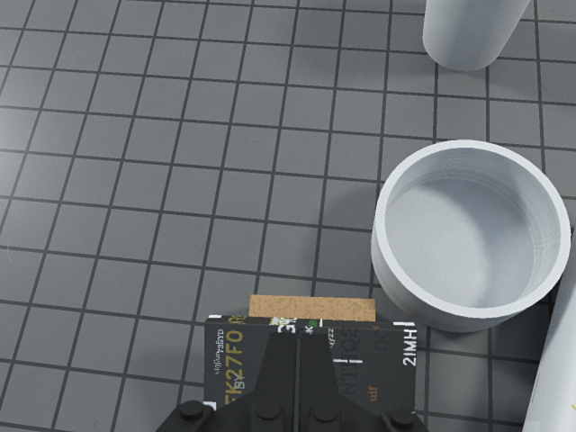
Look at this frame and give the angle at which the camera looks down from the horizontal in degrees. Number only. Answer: 68
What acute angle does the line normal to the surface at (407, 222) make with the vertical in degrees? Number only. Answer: 0
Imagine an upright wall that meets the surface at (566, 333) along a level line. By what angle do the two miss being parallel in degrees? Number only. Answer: 28
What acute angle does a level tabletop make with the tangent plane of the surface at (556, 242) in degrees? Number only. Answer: 88
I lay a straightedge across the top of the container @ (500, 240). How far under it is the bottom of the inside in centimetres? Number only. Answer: 4
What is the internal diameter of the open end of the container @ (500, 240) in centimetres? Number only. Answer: 9
